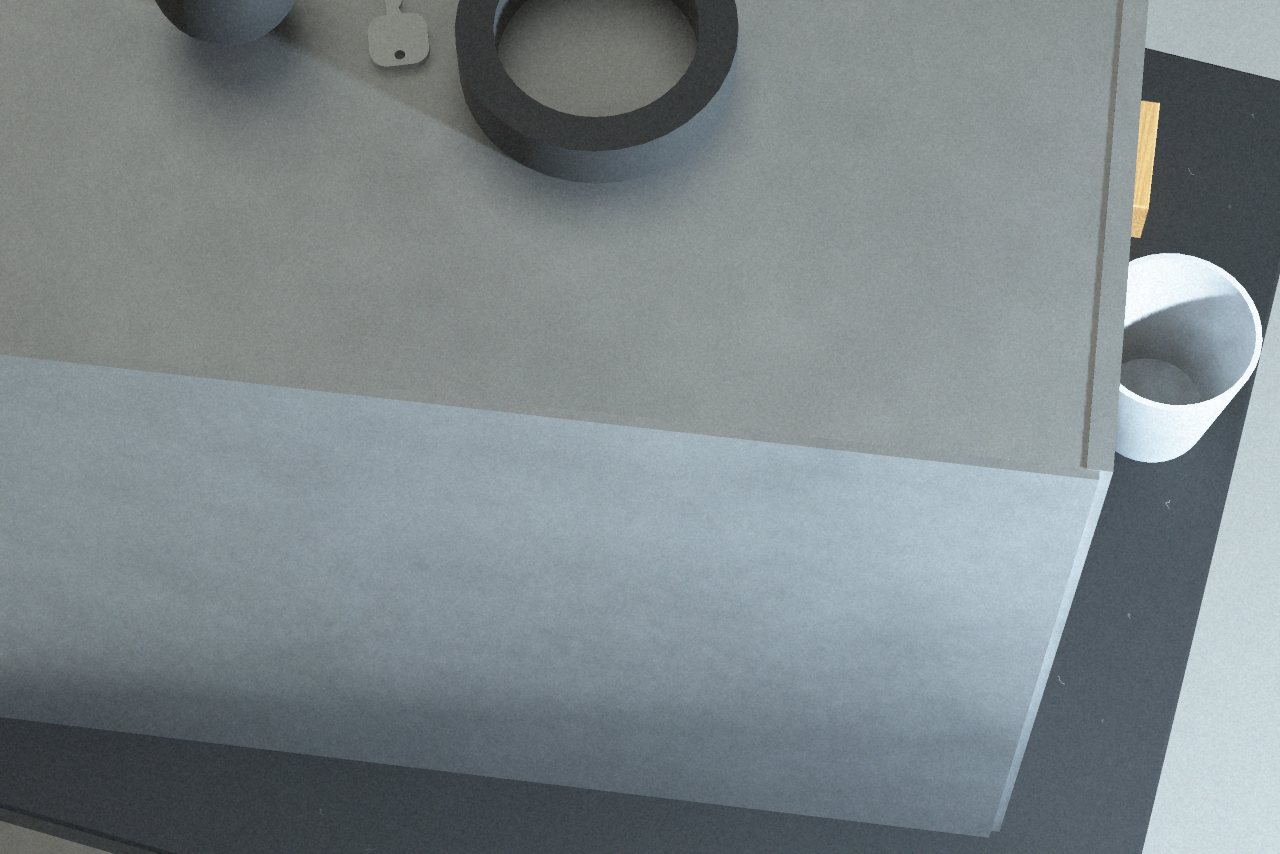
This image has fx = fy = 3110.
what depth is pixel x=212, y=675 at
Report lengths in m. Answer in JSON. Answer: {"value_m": 1.42}
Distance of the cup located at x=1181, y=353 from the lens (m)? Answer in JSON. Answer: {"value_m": 1.57}
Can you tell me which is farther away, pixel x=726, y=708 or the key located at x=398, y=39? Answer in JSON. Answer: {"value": "pixel x=726, y=708"}
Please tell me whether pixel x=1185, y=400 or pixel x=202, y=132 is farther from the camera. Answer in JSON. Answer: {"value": "pixel x=1185, y=400"}
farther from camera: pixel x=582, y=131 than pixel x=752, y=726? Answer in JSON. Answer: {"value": false}
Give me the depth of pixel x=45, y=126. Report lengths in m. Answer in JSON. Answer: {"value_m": 1.16}
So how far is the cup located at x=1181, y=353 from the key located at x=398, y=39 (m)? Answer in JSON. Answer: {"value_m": 0.56}
